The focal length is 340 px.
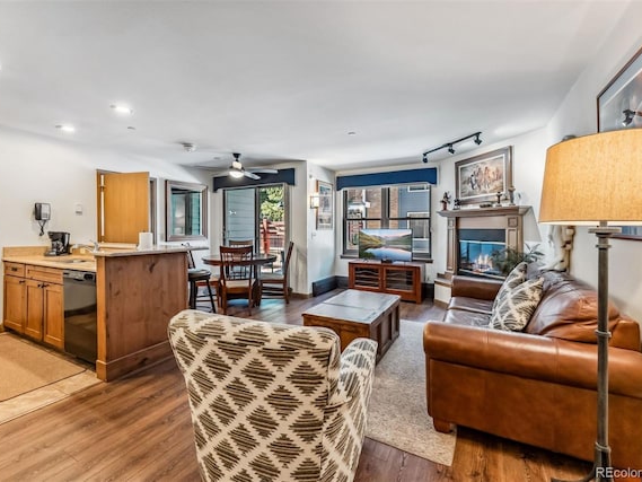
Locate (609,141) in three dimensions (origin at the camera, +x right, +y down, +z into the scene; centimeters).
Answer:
(111, -38, 133)

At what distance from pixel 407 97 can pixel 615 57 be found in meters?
1.39

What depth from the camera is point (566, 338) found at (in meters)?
1.79

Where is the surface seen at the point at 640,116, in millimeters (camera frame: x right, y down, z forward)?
(1633, -636, 1785)

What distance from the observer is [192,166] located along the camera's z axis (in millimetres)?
6089

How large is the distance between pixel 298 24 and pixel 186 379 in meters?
2.01

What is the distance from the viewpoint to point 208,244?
21.1ft

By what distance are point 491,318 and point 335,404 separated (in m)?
1.79

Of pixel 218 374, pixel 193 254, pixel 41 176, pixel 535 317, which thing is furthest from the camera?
pixel 193 254

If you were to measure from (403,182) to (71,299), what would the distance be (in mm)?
5130

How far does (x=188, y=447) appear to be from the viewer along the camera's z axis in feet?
6.28

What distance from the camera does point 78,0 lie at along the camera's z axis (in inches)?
68.5

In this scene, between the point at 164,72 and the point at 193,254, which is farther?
the point at 193,254

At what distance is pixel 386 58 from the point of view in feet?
7.83

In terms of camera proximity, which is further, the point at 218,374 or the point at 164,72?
the point at 164,72

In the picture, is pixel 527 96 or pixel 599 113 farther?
pixel 527 96

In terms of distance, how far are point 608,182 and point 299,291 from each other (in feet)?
16.1

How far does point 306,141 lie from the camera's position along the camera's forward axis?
14.7ft

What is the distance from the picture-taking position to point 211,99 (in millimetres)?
3036

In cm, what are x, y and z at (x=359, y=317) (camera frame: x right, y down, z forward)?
(32, 66, 289)

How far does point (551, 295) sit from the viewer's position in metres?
2.25

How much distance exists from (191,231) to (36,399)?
4.05 meters

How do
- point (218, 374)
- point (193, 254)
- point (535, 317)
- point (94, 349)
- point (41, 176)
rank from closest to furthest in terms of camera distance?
point (218, 374), point (535, 317), point (94, 349), point (41, 176), point (193, 254)
